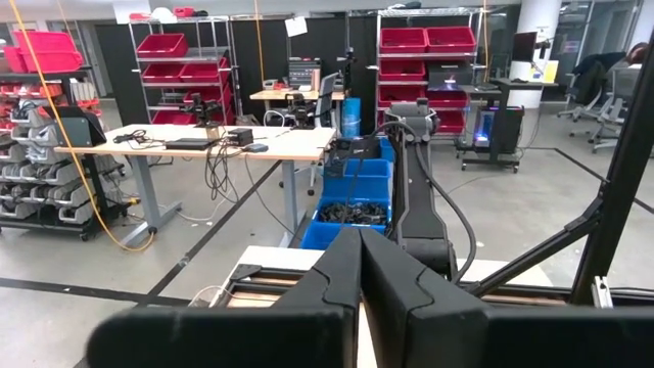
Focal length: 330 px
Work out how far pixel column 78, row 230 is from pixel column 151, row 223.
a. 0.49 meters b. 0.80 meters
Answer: a.
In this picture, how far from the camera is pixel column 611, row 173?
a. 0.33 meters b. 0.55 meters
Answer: b.
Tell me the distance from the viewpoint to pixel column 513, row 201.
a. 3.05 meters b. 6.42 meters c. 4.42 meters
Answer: a.
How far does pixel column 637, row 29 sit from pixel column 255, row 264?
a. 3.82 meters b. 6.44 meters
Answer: b.
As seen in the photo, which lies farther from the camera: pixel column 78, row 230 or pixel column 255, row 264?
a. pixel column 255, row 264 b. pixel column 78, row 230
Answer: b.
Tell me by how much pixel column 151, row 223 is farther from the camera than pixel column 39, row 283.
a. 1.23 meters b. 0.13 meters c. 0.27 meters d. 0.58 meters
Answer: d.
